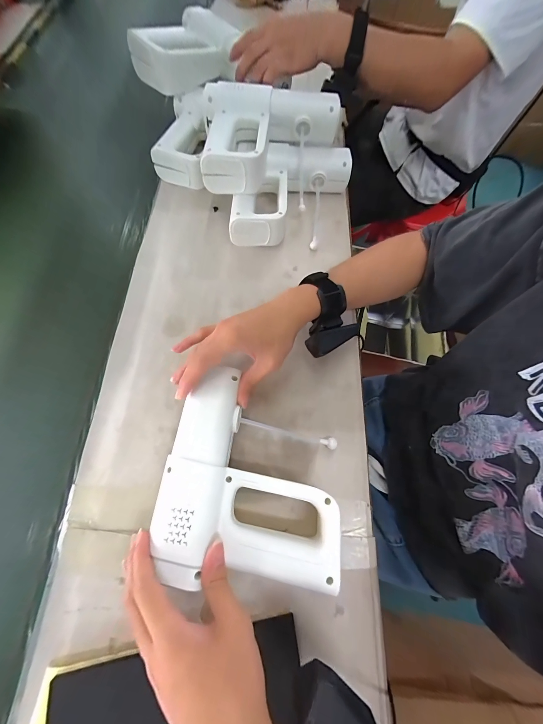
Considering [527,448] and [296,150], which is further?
[296,150]

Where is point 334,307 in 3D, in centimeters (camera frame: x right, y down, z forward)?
(7.7, -6.7, 32.6)

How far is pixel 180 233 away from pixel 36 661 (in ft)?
1.713

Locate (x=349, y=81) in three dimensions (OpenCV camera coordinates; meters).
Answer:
(0.134, -0.486, 0.456)

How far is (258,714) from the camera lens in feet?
0.600

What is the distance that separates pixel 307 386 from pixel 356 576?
0.217m

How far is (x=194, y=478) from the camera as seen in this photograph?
261mm

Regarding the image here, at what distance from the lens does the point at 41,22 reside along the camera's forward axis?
0.650m

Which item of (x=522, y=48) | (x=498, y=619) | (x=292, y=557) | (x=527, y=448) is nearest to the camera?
(x=292, y=557)

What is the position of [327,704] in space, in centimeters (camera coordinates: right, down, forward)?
(3.9, 23.7, 18.7)

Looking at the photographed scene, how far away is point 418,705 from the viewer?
361 mm

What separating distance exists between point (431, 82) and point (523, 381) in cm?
49.4

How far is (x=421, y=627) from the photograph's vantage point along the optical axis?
0.663 m

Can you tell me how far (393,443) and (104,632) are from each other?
1.309ft

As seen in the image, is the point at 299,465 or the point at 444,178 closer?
the point at 299,465

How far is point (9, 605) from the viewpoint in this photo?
0.430 meters

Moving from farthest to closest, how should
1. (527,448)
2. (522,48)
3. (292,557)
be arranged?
1. (522,48)
2. (527,448)
3. (292,557)

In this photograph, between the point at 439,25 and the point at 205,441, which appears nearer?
the point at 205,441

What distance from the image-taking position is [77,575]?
0.912ft

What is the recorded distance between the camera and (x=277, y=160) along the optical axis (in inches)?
16.89

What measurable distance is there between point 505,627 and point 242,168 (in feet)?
2.109

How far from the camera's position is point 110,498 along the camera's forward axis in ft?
0.998

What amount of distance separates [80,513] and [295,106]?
61.4 cm
